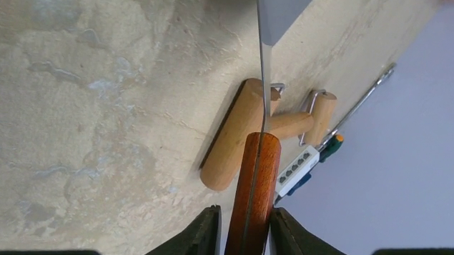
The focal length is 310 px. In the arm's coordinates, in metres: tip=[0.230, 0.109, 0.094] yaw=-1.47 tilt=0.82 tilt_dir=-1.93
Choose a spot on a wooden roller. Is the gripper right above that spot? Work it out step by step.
Wooden roller: pixel (244, 119)
Going straight down, the gripper lands at: (144, 97)
Offset right in the image ≈ 0.053 m
Offset up in the image ≈ -0.062 m
Image right, in the arm's axes = (cos(yaw), sin(yaw)) = (cos(-1.47), sin(-1.47)) = (0.101, -0.995)
Image up, in the arm's axes = (-sin(yaw), cos(yaw)) = (0.995, 0.101)
Move = offset right · image right + offset up · image up = 0.053 · (0.101, -0.995) + (-0.062) · (0.995, 0.101) = (-0.056, -0.059) m
New position = tip + move = (0.230, 0.109) + (-0.056, -0.059) = (0.174, 0.050) m
Length of the move = √((-0.056)² + (-0.059)²) = 0.081 m
Lined up (within 0.02 m)? 0.081 ≥ 0.02, so no
